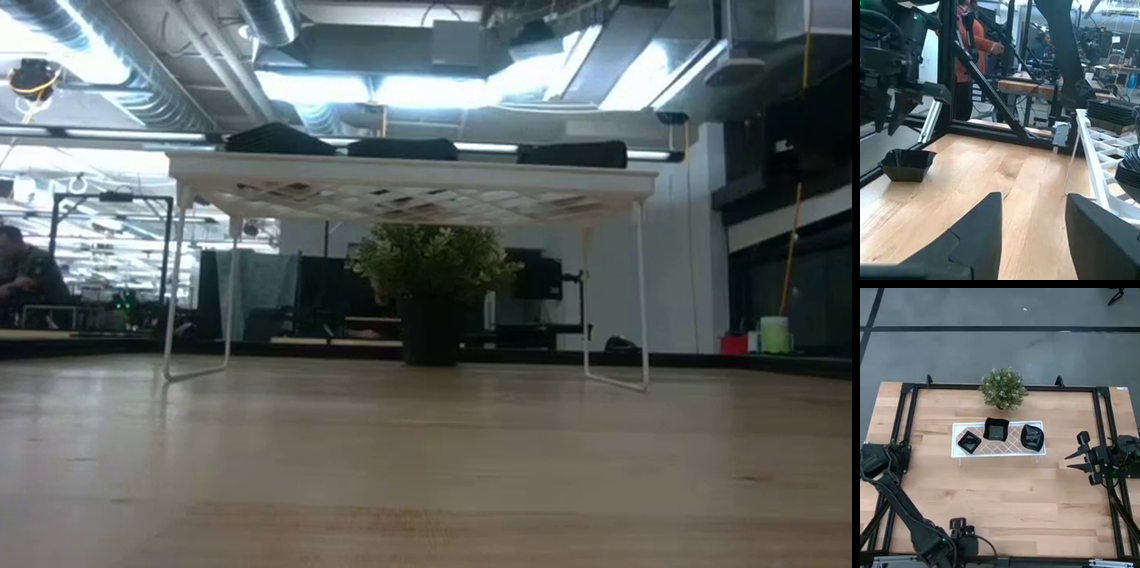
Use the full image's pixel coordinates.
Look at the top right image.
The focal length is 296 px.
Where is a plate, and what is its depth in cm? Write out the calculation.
Position in the image: (909, 164)
Opposite edges: (881, 164), (929, 166)
Apparent span = sqrt((929 - 881)^2 + (166 - 164)^2) = 48 px
Physical span ≈ 8.3 cm
Depth = focal length * physical span / apparent span = 296 * 8.3 / 48 = 51.2 cm
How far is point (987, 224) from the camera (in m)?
0.078
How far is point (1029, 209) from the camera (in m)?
0.477
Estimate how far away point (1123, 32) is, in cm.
405.6
